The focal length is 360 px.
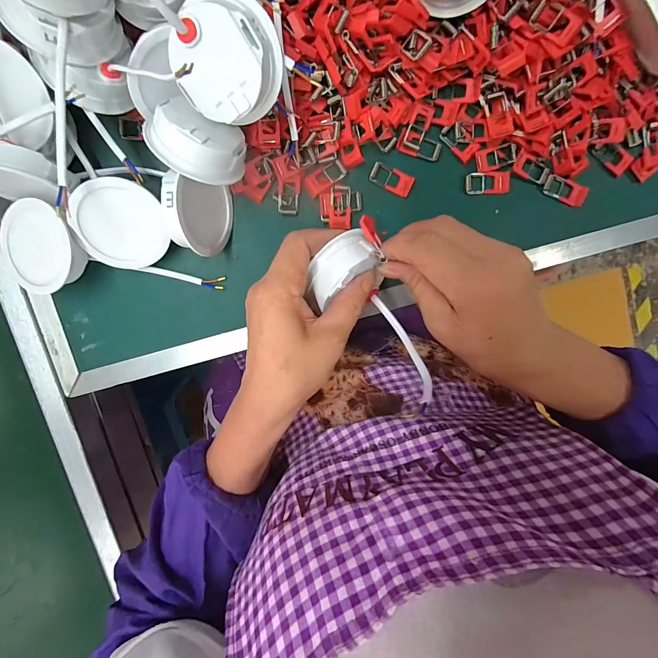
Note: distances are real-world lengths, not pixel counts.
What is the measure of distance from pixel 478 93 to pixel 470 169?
0.183 feet

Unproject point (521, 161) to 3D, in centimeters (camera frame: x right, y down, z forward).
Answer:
(15.7, -14.0, 30.9)

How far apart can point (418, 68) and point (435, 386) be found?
0.824ft

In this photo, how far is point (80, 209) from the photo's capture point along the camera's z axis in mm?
244

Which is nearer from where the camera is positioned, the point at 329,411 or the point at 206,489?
the point at 206,489

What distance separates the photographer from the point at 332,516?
0.203 metres

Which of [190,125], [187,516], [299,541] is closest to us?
[299,541]

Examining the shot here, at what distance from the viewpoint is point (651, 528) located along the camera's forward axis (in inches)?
7.23

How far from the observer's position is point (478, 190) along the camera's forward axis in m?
0.318

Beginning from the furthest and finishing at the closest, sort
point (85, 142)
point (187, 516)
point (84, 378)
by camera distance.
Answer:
point (84, 378)
point (85, 142)
point (187, 516)

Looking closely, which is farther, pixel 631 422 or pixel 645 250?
pixel 645 250

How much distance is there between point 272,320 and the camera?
0.212 meters

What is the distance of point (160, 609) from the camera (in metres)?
0.238

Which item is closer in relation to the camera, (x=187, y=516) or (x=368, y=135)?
(x=187, y=516)

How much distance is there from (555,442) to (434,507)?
0.092m

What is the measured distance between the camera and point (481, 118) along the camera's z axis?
0.996ft

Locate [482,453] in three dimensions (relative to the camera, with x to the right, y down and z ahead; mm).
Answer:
(90, 75, 229)

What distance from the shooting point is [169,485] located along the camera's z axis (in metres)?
0.253

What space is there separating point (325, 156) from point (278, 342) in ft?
0.572

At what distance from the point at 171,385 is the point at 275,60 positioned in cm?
56.9

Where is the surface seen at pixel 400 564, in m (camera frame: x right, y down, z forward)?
(0.032, 0.110, 0.176)

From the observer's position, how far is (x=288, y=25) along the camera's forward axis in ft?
0.815

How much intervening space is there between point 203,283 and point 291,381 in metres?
0.140
